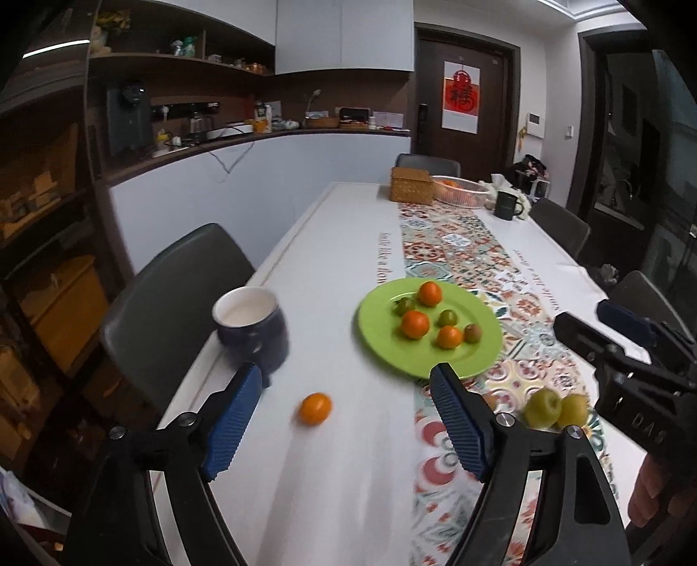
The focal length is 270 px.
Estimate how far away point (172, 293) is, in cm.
36.6
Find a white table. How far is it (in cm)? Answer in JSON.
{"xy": [331, 269], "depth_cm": 52.7}
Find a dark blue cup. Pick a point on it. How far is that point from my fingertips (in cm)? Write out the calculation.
Where the fingertips would meet: at (345, 365), depth ≈ 13.1 cm
Dark blue cup: at (253, 330), depth ≈ 27.1 cm
Forward = object depth - fingertip depth = 27.1 - 13.1 = 14.0 cm
Right of the fingertips ≈ -9.7 cm
Down from the fingertips ≈ 0.1 cm
Distance = sqrt(forward^2 + right^2 + down^2) = sqrt(14.0^2 + (-9.7)^2 + 0.1^2) = 17.0 cm
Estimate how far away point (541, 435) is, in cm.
6.2
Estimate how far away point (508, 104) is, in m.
1.58
